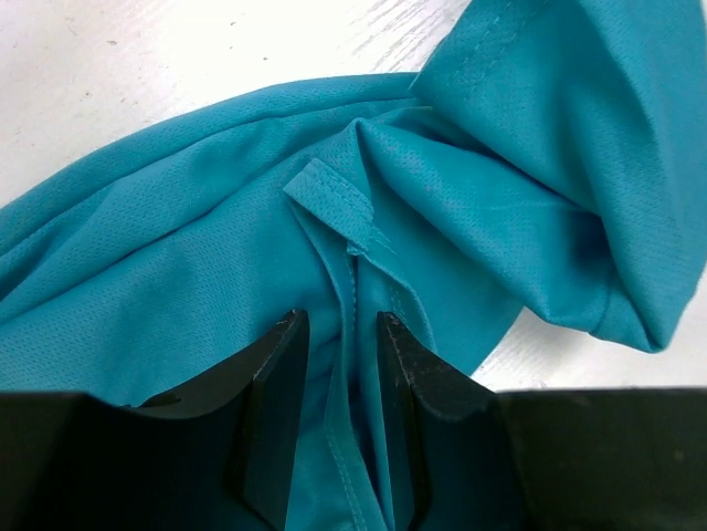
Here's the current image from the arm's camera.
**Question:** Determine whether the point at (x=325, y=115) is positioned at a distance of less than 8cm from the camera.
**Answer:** No

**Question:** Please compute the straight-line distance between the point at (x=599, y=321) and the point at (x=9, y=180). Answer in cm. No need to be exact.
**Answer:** About 21cm

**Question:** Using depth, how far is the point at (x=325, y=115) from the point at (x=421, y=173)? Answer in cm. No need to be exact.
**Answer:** About 5cm

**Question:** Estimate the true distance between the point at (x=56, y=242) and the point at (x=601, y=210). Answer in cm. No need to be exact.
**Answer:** About 17cm

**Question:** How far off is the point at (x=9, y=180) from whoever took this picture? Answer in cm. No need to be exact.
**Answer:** About 16cm

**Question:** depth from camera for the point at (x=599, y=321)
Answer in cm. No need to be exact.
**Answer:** About 13cm

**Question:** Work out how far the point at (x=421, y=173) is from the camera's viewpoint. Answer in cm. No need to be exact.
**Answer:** About 12cm

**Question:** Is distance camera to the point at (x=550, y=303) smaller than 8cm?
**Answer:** No

